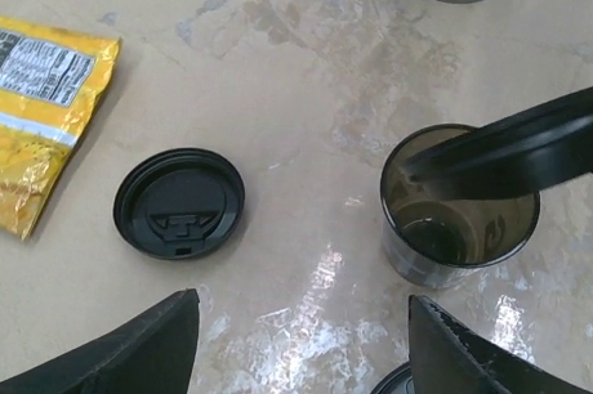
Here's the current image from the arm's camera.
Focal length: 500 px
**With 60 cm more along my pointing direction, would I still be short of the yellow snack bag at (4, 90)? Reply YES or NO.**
NO.

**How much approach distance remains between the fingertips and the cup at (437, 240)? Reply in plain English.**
That'd be 15.3 cm.

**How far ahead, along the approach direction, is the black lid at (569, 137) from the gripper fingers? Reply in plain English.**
Roughly 4.0 cm ahead of the tips.

